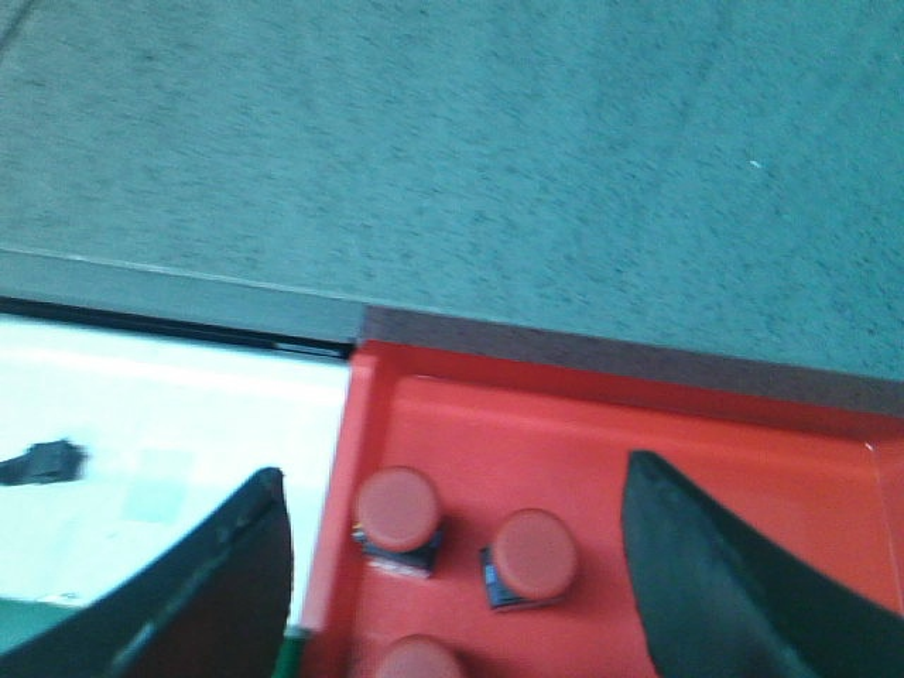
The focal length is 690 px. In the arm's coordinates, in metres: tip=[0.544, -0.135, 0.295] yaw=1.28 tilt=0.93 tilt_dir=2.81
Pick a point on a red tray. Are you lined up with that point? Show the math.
Red tray: at (506, 434)
Going straight down, the gripper lands at: (444, 665)
Error right in the picture ≈ 0.038 m
Error up in the picture ≈ 0.129 m
Picture right, in the arm's axes = (cos(yaw), sin(yaw)) = (cos(1.28), sin(1.28)) = (0.287, 0.958)
Picture up, in the arm's axes = (-sin(yaw), cos(yaw)) = (-0.958, 0.287)
Move = error right · picture right + error up · picture up = 0.038 · (0.287, 0.958) + 0.129 · (-0.958, 0.287) = (-0.113, 0.073) m
Target = tip + move = (0.544, -0.135) + (-0.113, 0.073) = (0.431, -0.062) m
Distance to move = √((-0.113)² + 0.073²) = 0.135 m
Lined up (within 0.02 m)? 0.135 ≥ 0.02, so no
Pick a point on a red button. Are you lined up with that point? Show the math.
Red button: at (400, 512)
Going straight down, the gripper lands at: (444, 665)
Error right in the picture ≈ -0.019 m
Error up in the picture ≈ 0.060 m
Picture right, in the arm's axes = (cos(yaw), sin(yaw)) = (cos(1.28), sin(1.28)) = (0.287, 0.958)
Picture up, in the arm's axes = (-sin(yaw), cos(yaw)) = (-0.958, 0.287)
Move = error right · picture right + error up · picture up = -0.019 · (0.287, 0.958) + 0.060 · (-0.958, 0.287) = (-0.063, -0.001) m
Target = tip + move = (0.544, -0.135) + (-0.063, -0.001) = (0.481, -0.136) m
Distance to move = √((-0.063)² + (-0.001)²) = 0.063 m
Lined up (within 0.02 m)? 0.063 ≥ 0.02, so no
